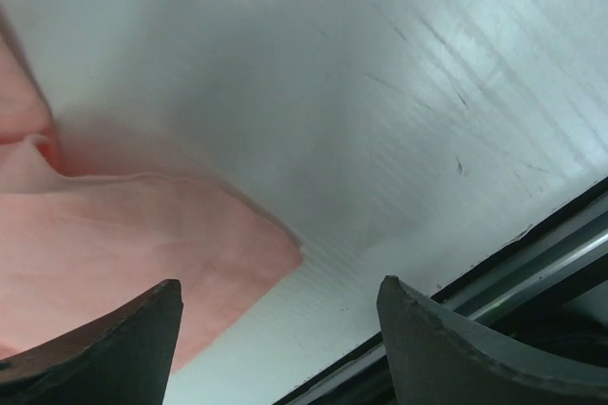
What's the fingertip-to-target distance if the target is the pink cloth located at (20,249) (cm)? Answer in JSON.
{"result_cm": 12}
